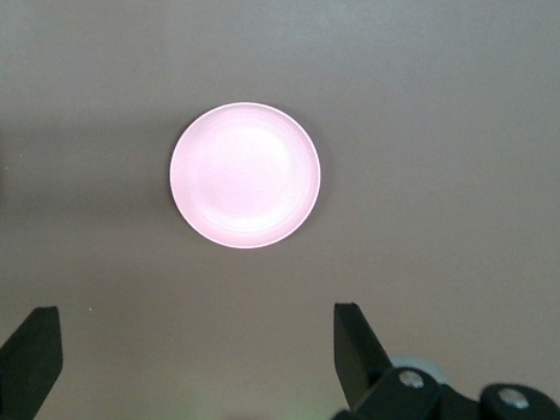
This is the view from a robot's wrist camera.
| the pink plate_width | 19 centimeters |
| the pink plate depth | 62 centimeters |
